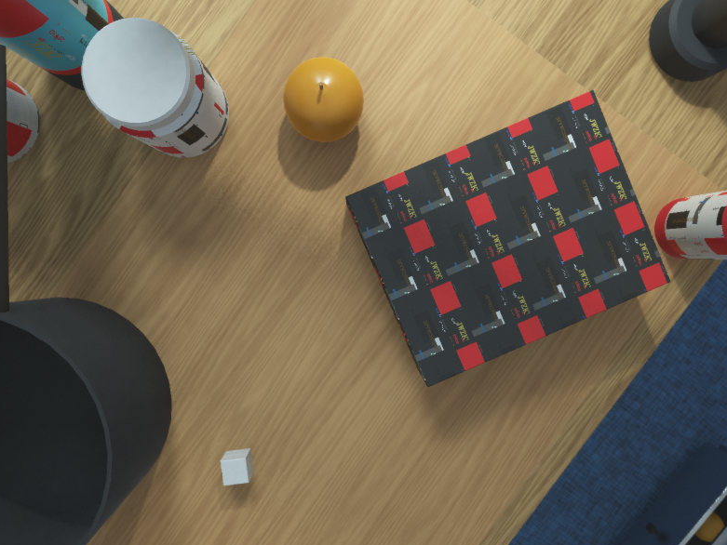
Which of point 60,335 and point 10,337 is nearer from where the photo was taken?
point 60,335

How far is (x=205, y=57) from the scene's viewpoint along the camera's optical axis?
1.399 ft

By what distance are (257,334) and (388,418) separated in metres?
0.141

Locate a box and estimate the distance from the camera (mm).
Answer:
(507, 238), 380 mm

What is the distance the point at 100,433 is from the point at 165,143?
263 mm

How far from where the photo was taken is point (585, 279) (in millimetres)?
383

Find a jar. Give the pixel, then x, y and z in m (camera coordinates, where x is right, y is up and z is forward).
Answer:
[154,87], at (-0.141, 0.125, 0.328)

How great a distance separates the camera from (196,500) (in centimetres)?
44.1

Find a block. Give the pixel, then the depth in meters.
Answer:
[236,467], 0.419 meters

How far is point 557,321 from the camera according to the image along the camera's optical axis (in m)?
0.384

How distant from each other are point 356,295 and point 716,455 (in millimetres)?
1413

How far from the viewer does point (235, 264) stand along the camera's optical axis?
0.434 m

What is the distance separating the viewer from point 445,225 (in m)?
0.379

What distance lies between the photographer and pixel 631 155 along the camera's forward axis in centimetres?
43.8

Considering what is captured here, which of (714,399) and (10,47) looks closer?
(10,47)

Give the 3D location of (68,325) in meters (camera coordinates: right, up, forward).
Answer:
(-0.215, -0.038, 0.354)

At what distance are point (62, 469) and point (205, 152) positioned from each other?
1.013 feet

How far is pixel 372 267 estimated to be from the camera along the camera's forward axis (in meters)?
0.437

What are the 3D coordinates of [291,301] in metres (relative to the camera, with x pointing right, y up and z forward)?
(-0.064, -0.026, 0.436)
